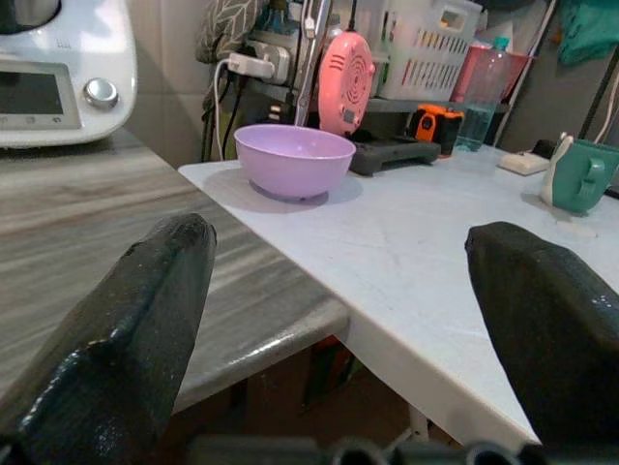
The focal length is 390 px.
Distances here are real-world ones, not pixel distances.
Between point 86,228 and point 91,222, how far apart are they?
11 millimetres

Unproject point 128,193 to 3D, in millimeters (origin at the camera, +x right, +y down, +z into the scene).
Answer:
(-194, -34, 415)

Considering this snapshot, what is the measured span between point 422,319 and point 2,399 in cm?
27.9

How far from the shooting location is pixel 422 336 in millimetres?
277

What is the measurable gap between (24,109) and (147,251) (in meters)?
0.50

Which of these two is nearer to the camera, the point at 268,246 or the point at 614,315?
the point at 614,315

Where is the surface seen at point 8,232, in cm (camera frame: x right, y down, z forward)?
(-24.4, 0.6, 31.4)

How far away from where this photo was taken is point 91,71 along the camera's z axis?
499 mm

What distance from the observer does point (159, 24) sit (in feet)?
2.64

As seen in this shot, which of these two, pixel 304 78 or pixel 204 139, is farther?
pixel 204 139

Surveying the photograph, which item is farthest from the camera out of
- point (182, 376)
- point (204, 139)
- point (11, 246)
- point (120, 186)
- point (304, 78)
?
point (204, 139)

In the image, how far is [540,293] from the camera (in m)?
0.07

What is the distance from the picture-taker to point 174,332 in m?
0.07

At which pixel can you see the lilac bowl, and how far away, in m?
(295, 160), 0.413 m

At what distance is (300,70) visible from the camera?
0.62m

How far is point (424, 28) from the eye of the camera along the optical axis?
0.71m

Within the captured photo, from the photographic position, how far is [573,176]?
1.801ft
